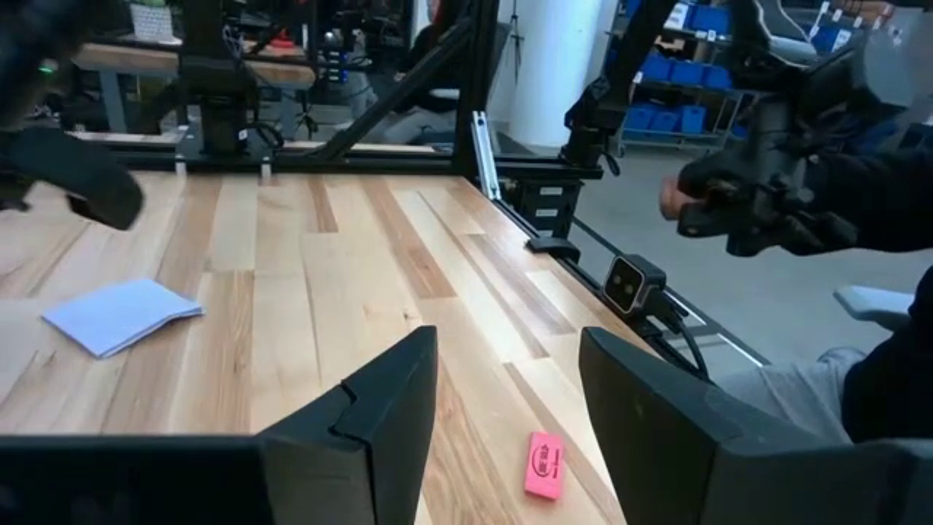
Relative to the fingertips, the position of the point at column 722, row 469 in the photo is lower.
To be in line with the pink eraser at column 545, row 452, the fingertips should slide 3cm to the right.
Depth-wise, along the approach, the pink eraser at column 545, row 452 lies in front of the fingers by 13cm.
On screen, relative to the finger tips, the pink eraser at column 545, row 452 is lower.
